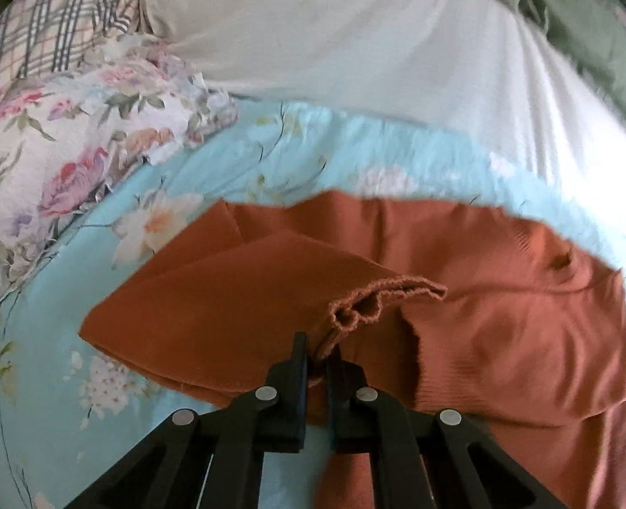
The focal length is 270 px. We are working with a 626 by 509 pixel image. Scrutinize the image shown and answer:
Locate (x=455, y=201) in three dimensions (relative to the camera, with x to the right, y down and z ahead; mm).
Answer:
(162, -63, 277)

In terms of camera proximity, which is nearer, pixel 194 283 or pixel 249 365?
pixel 249 365

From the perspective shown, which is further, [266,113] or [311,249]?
[266,113]

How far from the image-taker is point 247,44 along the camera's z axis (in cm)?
32.3

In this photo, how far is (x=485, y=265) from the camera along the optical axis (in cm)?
22.5

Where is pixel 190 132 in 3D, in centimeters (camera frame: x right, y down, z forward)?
(-17.3, -17.4, 32.9)

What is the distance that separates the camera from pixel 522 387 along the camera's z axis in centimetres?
15.2

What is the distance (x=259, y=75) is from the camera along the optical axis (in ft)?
1.182

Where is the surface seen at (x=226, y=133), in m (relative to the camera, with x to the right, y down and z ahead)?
(-0.116, -0.164, 0.327)

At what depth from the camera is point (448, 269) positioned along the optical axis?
8.65 inches

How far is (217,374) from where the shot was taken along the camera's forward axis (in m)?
0.136

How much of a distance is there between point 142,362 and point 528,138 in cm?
58.8

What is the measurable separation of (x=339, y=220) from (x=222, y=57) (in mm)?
362

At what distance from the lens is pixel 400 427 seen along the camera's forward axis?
58 mm

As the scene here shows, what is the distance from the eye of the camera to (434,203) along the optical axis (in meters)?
0.270

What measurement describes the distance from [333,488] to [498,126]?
51.1 centimetres

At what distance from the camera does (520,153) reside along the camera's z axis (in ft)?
1.170

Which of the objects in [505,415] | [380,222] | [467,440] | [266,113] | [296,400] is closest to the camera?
[467,440]

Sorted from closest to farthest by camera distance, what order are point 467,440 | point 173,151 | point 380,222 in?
point 467,440
point 380,222
point 173,151

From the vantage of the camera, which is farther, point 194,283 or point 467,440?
point 194,283

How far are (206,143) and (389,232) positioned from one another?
0.253m

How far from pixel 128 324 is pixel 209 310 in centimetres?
5.6
